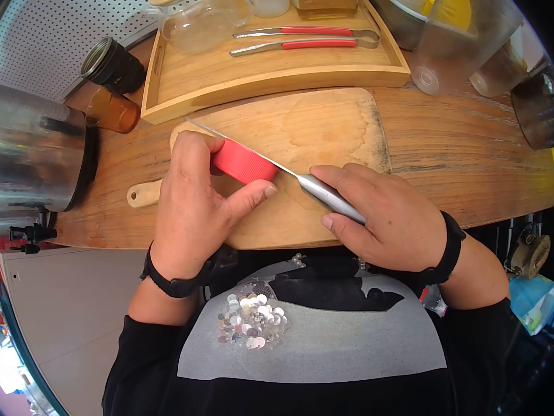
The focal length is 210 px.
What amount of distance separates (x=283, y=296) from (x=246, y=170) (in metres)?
0.124

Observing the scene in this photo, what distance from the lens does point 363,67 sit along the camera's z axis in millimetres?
199

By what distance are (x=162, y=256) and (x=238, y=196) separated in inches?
3.58

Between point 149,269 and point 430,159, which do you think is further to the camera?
point 430,159

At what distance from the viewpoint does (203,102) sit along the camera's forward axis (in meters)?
0.248

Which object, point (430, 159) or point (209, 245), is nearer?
point (209, 245)

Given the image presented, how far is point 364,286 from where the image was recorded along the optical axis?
191 mm

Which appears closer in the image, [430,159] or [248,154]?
[248,154]

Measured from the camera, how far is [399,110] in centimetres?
23.0

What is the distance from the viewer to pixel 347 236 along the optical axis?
0.175m

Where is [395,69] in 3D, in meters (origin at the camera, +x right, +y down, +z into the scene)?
(0.153, -0.170, 0.193)

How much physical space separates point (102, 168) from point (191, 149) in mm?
305

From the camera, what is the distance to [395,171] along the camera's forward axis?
0.765ft

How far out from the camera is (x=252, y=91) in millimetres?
243

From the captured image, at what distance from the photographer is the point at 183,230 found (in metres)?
0.164

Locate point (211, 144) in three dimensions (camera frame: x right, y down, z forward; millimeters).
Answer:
(-56, -55, 172)

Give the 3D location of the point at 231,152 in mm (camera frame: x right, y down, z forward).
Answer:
(-40, -50, 185)

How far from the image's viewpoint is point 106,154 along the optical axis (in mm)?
298

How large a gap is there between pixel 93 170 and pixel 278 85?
381 millimetres

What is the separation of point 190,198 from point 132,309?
0.221 metres

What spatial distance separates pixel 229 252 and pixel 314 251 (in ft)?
0.533
